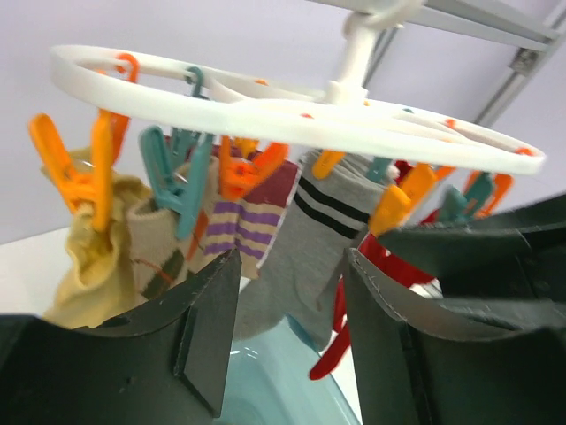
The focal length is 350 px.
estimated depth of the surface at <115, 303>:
19.7 centimeters
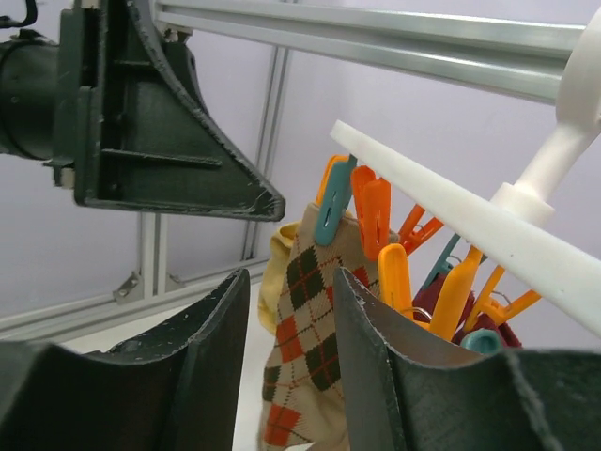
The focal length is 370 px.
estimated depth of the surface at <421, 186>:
12.5 centimeters
